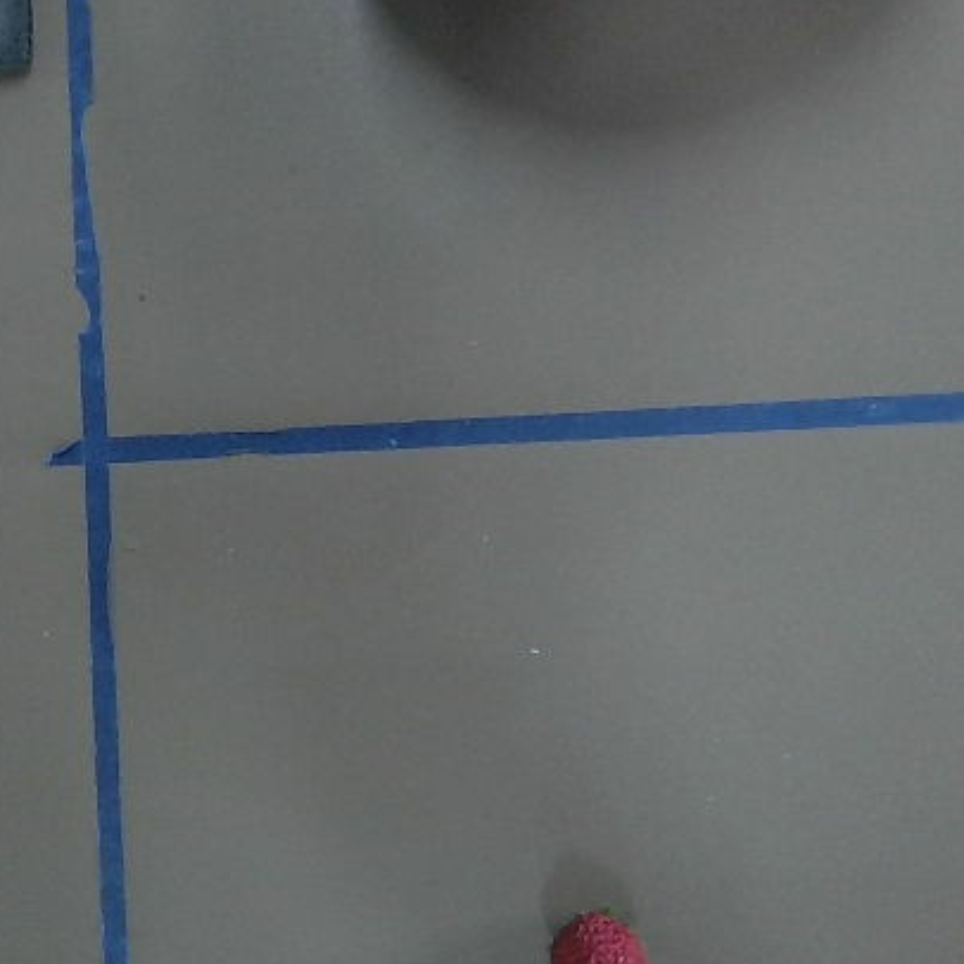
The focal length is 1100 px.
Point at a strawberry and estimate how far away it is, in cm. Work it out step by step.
Pixel: (597, 950)
Edges: (552, 956), (647, 956)
Size in pixels = 647 − 552 = 95 px
Actual size ≈ 3.2 cm
Distance from the camera = focal length × actual size / size in pixels = 1100 × 3.2 / 95 = 37.1 cm
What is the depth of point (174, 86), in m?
0.41
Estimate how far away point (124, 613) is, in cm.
41.3
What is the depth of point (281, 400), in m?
0.41
